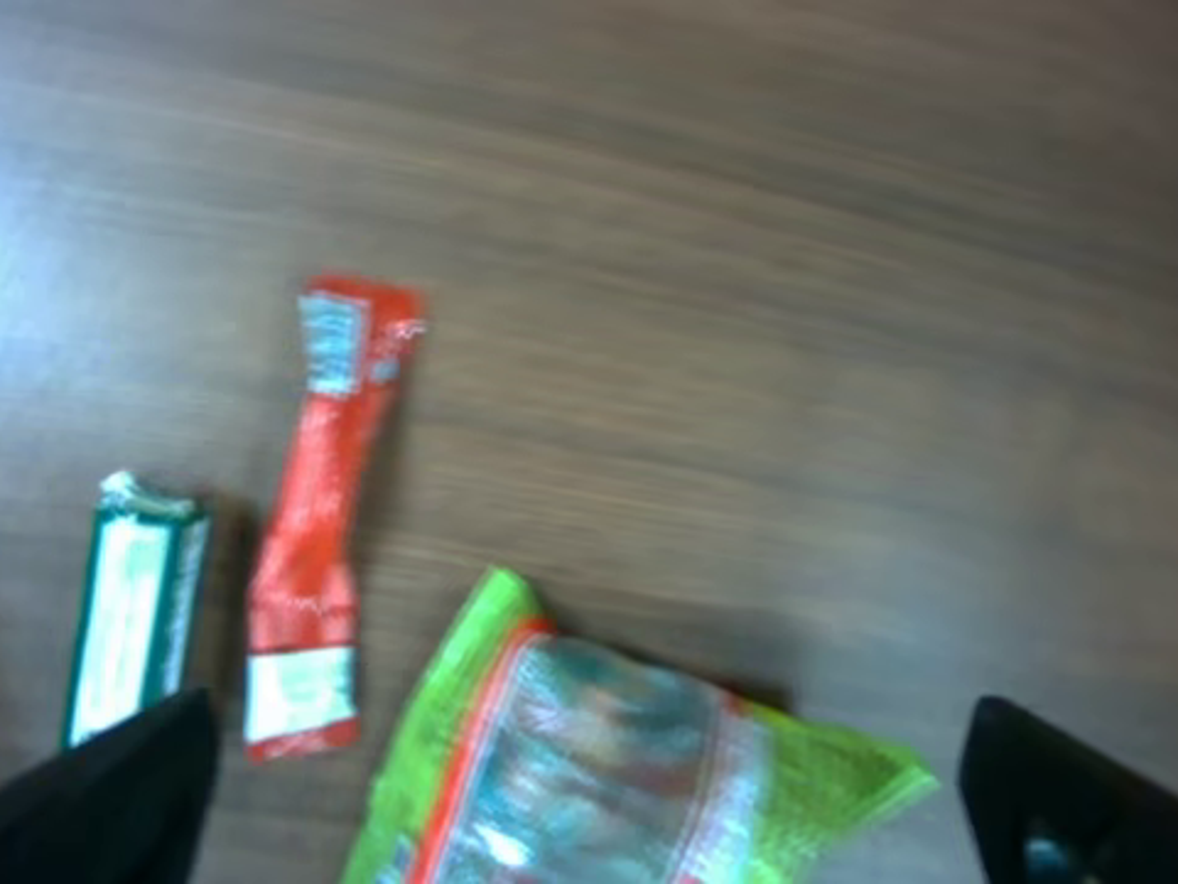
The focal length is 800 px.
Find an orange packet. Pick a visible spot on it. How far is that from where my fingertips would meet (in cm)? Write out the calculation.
Where the fingertips would meet: pixel (587, 732), depth ≈ 9.5 cm
Orange packet: pixel (359, 310), depth ≈ 24.5 cm
Forward = object depth − fingertip depth = 24.5 − 9.5 = 15.0 cm
Right of the fingertips ≈ -7.0 cm
Down from the fingertips ≈ -7.5 cm
Distance = √(forward² + right² + down²) = √(15.0² + (-7.0)² + (-7.5)²) = 18.2 cm
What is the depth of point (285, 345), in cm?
25.4
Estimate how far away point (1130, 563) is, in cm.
29.8
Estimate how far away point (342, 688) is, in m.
0.25
